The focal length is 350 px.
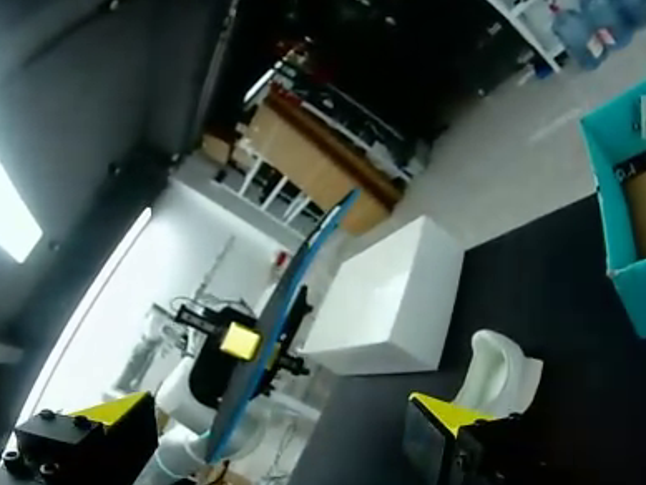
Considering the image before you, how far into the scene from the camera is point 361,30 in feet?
11.641

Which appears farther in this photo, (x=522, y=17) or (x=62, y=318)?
(x=62, y=318)

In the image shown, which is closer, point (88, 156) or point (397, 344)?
point (397, 344)

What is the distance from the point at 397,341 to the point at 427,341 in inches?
3.14

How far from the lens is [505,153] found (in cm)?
229.2

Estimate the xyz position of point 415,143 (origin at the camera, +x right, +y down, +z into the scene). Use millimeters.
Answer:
(1009, -1067, 3602)

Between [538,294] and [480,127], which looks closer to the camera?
[538,294]

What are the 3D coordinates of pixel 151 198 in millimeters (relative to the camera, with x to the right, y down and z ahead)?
(-2569, -715, 4874)

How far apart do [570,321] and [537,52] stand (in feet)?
9.672

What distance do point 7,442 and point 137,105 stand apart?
5175mm

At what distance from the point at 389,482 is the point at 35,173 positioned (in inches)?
155.94

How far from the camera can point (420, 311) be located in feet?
2.165

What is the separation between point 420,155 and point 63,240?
4814 millimetres

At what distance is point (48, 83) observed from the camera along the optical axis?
7.101ft

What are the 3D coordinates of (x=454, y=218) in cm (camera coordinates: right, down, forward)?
(97.4, -19.1, 248.4)

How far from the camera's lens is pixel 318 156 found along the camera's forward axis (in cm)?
360.8

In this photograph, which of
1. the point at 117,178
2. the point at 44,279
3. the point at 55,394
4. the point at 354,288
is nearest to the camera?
the point at 354,288

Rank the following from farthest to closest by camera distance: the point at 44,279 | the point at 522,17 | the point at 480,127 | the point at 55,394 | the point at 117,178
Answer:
the point at 117,178 → the point at 44,279 → the point at 55,394 → the point at 480,127 → the point at 522,17

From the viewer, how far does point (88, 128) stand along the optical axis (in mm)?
3276

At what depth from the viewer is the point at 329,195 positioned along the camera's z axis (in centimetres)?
394.8

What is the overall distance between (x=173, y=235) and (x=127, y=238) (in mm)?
702

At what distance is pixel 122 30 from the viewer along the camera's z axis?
2640mm

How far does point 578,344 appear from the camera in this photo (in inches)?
15.50
